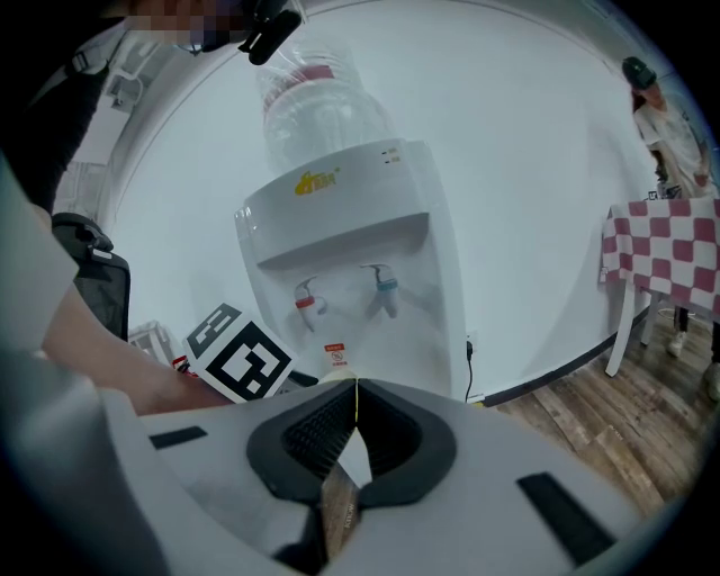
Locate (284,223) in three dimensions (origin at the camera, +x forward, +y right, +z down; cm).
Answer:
(20.6, -10.1, -8.9)

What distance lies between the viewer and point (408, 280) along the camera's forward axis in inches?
8.14

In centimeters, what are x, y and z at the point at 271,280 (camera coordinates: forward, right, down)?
(23.9, -13.4, -1.5)

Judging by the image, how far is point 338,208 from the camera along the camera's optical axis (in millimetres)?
190

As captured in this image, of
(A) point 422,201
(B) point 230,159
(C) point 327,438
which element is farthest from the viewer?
(B) point 230,159

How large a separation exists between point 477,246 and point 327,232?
0.429 metres

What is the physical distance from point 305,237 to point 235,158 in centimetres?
47.7

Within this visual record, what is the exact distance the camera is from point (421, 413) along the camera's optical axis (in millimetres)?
61

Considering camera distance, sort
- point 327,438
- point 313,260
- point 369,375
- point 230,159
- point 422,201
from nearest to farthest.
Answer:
point 327,438 → point 422,201 → point 313,260 → point 369,375 → point 230,159

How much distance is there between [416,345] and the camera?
23.4 centimetres

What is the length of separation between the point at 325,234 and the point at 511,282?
55.1cm

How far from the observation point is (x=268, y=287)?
0.800 feet

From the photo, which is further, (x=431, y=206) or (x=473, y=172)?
(x=473, y=172)

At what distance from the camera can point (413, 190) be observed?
0.172 metres

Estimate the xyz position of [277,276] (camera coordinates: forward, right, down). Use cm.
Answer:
(23.6, -12.3, -2.1)

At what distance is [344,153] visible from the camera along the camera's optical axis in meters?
0.160

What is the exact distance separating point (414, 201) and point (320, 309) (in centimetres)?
19.0

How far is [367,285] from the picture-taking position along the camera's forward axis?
223 mm

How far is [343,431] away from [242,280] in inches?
22.03

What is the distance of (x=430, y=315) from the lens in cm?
21.2

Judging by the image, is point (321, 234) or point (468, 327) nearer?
point (321, 234)

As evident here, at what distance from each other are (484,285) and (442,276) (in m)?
0.359
